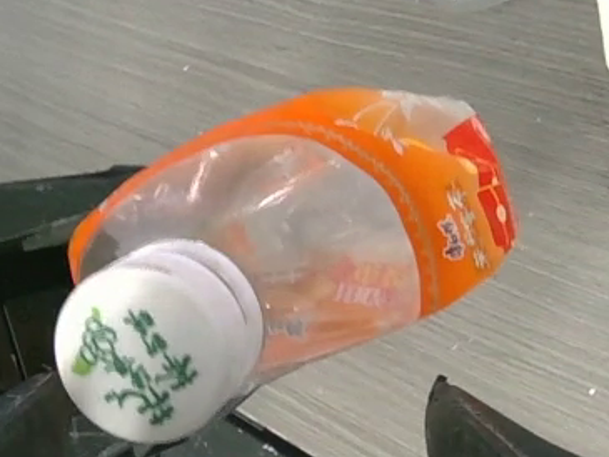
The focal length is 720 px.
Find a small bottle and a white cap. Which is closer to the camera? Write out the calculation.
Small bottle: at (314, 224), depth: about 15.0 cm
White cap: at (157, 337), depth: about 11.2 cm
Compare the depths: 11.2 < 15.0
Answer: white cap
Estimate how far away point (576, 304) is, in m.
0.382
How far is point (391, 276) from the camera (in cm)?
15.3
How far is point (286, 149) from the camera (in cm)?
15.6
